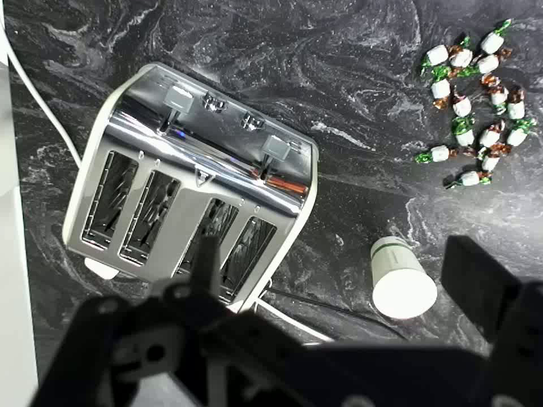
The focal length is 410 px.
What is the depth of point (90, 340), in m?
0.10
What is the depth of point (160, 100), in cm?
49.0
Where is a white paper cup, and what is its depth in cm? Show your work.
Location: (405, 290)
Endpoints: (371, 247), (418, 314)
Size in the image = √((418 − 371)² + (314 − 247)²) = 82 px
True size ≈ 12.0 cm
Depth = focal length × true size / size in the image = 410 × 12.0 / 82 = 60.0 cm
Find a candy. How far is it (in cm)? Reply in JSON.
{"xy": [436, 55], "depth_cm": 53.1}
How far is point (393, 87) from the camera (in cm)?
56.4
